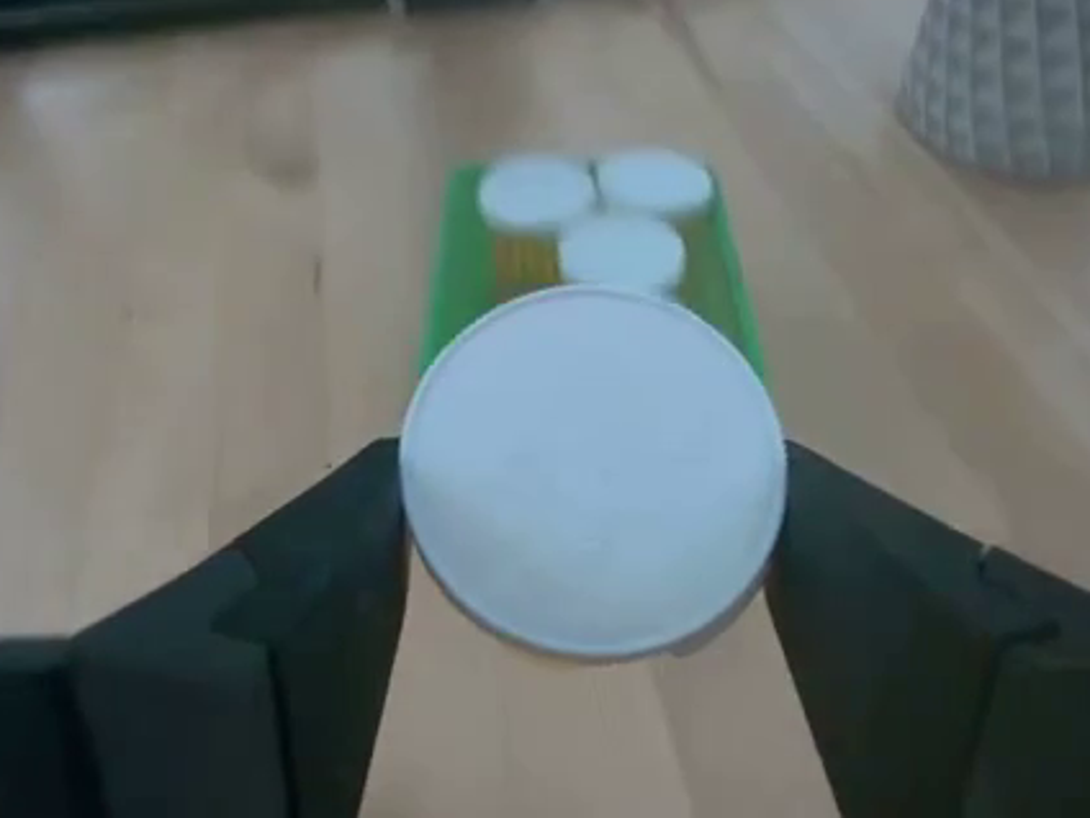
- Quick one: is the white cap near [589, 448] under 57 mm wide? (yes/no)
- Yes
- Along the viewing direction, how far away is the white cap near [589, 448]?
- 98 mm
